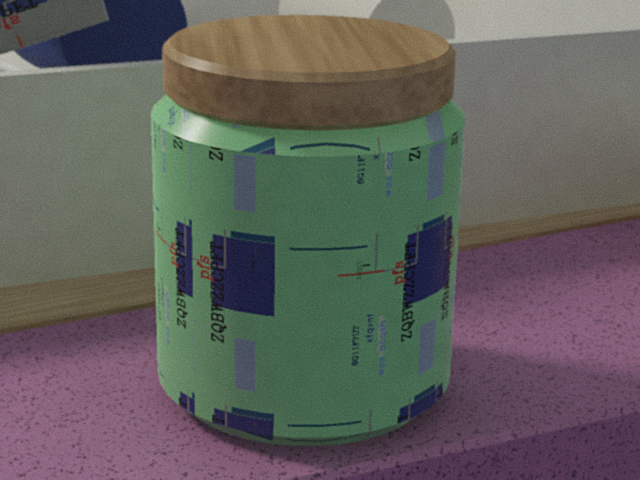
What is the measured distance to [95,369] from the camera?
0.405m

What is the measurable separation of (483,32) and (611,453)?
1.655 ft

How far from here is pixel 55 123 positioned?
0.448m

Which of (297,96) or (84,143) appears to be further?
(84,143)

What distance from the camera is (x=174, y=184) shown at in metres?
0.349

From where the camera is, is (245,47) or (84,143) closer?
(245,47)

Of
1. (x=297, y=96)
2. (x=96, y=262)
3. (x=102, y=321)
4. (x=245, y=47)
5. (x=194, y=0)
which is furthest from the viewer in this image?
(x=194, y=0)

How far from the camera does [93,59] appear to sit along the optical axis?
636mm

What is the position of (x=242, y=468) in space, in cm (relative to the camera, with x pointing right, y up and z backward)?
(-2.1, -6.1, -35.1)

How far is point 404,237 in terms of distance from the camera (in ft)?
1.129

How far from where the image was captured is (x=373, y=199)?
13.20 inches

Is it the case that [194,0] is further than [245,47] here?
Yes

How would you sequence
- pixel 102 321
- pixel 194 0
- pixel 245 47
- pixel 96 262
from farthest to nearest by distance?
pixel 194 0, pixel 96 262, pixel 102 321, pixel 245 47

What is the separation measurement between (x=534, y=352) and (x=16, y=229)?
0.181 metres

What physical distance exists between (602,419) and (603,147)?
0.610ft

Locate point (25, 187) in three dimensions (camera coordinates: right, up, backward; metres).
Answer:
(-0.101, 0.018, -0.452)

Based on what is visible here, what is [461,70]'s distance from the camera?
505 mm

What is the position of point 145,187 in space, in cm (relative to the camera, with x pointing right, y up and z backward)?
(-6.2, 1.9, -46.9)

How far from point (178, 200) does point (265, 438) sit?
0.228ft

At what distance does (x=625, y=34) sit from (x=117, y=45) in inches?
9.71

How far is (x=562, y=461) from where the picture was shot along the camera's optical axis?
1.258 ft

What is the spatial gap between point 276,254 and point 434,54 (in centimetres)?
6.8

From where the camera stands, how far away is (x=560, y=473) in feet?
1.262
